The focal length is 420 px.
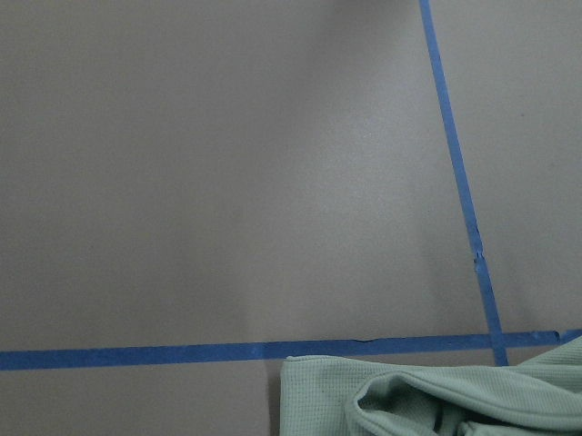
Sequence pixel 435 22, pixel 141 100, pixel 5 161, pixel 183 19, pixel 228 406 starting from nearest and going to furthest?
pixel 228 406 < pixel 5 161 < pixel 141 100 < pixel 183 19 < pixel 435 22

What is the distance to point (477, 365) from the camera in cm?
27.6

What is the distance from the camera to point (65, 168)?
0.272m

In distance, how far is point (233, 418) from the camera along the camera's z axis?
0.240m

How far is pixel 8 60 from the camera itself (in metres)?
0.291

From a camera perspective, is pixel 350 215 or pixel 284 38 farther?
pixel 284 38

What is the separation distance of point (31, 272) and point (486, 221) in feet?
1.008

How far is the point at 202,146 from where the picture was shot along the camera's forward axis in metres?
0.294

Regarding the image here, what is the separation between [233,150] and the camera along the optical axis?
11.71 inches

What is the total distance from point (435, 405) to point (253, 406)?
0.360 feet

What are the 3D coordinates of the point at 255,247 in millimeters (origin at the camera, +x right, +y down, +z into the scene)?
(-24, 17, 274)

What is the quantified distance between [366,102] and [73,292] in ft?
0.810

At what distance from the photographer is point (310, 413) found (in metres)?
0.244

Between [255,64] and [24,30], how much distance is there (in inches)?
6.59

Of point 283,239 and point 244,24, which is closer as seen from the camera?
point 283,239

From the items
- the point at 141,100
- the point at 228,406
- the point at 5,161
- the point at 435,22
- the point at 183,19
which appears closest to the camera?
the point at 228,406

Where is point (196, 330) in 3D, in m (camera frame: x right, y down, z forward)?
(-0.056, 0.065, 0.251)

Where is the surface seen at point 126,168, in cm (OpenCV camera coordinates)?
(-10.8, -3.4, 27.8)

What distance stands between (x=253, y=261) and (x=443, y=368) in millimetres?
137

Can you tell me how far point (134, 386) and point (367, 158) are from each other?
216 millimetres

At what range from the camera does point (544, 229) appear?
325mm

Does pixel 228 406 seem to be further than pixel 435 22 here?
No

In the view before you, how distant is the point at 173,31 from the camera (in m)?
0.325
